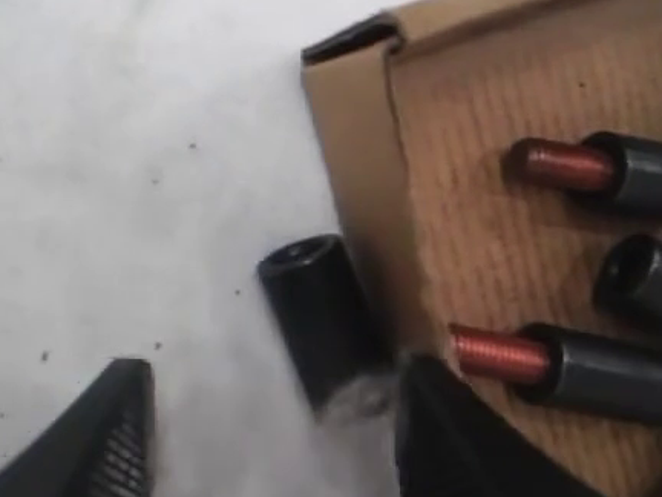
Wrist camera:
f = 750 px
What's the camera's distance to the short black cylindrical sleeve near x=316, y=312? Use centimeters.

14.0 cm

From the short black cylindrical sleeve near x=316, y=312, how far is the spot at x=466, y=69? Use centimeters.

6.5 cm

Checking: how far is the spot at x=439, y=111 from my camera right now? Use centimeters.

16.4 cm

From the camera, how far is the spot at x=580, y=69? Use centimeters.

17.6 cm

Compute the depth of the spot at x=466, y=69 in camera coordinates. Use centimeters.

16.5 cm

